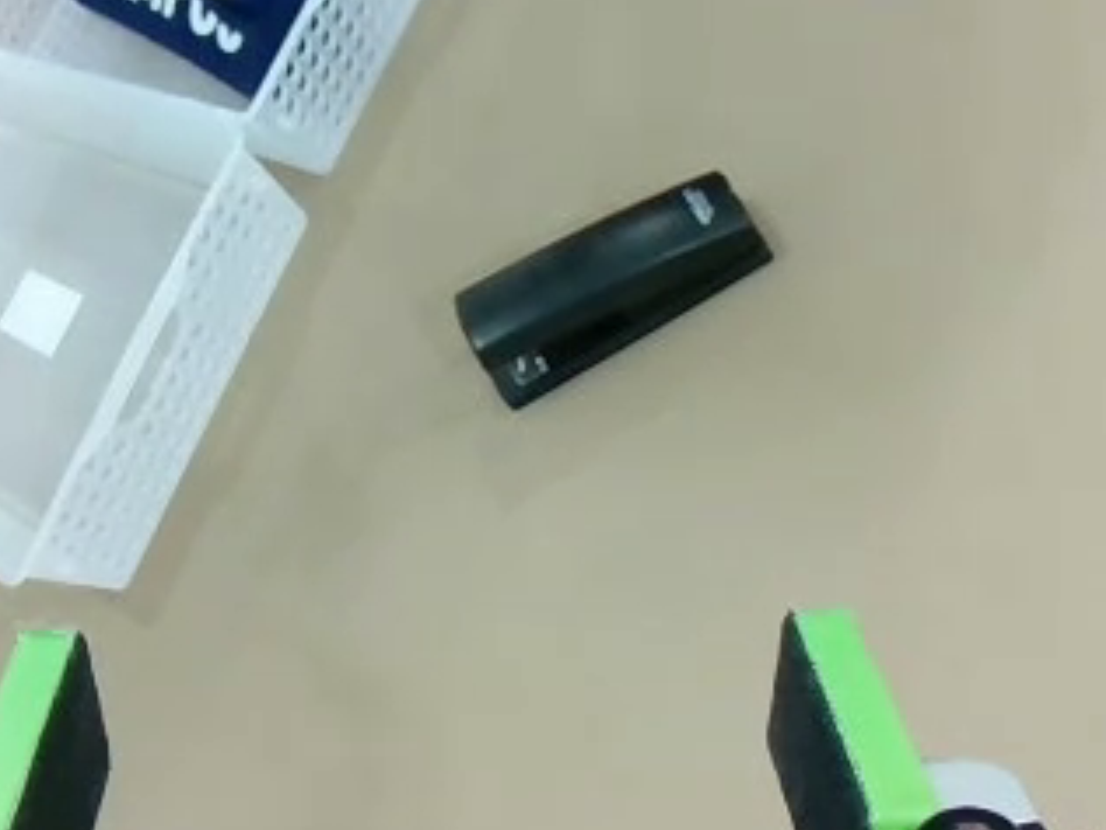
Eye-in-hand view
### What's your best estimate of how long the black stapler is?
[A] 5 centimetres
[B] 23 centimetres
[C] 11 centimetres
[C] 11 centimetres

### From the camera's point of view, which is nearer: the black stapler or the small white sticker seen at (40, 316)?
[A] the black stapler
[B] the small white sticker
[A] the black stapler

